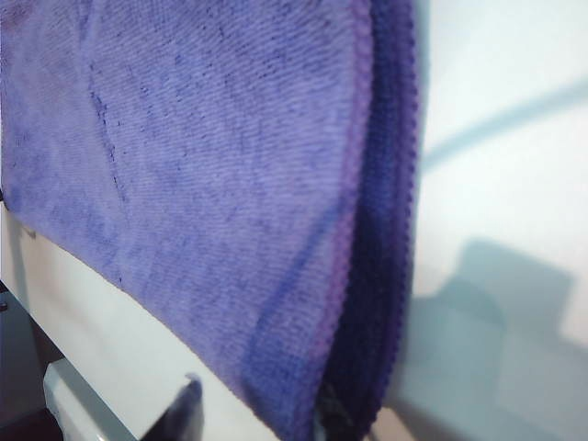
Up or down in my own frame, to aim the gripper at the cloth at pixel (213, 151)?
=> Move up.
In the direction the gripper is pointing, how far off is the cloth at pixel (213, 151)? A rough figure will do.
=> Approximately 7 cm.
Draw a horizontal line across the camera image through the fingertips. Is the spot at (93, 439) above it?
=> No.
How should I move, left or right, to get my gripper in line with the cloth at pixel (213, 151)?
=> Looks like left.
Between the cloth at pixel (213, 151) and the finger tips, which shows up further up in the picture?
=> The cloth at pixel (213, 151) is further up in the picture.
